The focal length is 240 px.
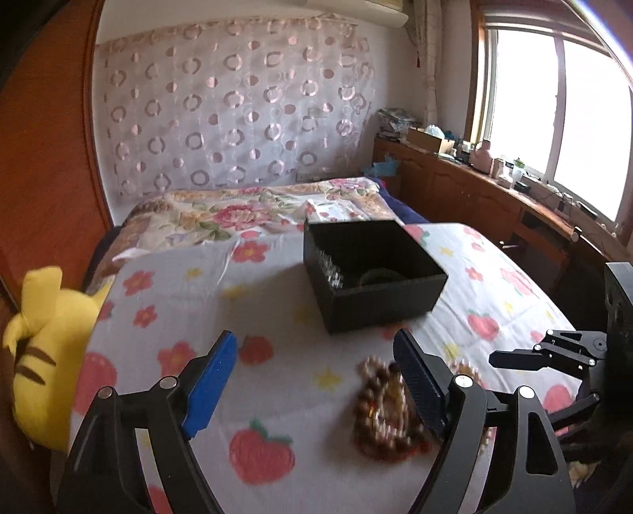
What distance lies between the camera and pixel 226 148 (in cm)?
163.7

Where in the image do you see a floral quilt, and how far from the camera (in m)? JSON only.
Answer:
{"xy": [245, 213], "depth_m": 1.026}

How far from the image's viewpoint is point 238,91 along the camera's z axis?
139.6cm

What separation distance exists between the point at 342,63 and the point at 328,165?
3.104 ft

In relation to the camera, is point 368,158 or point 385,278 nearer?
point 385,278

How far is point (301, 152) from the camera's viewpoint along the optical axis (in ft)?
6.133

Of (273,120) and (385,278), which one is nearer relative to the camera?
(385,278)

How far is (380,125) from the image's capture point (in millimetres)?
1894

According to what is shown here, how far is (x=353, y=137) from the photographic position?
188.6 centimetres

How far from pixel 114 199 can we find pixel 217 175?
0.957m

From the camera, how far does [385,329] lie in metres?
0.236

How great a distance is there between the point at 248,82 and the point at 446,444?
202.9cm

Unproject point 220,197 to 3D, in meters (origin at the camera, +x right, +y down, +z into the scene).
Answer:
(-0.488, -0.365, 1.145)

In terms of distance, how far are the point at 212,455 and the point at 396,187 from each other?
198.9cm

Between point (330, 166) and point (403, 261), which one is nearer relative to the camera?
point (403, 261)

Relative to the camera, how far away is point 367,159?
6.793ft

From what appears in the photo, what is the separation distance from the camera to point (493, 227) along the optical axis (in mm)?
1110

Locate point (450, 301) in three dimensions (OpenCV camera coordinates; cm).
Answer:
(16.9, 4.1, 27.1)
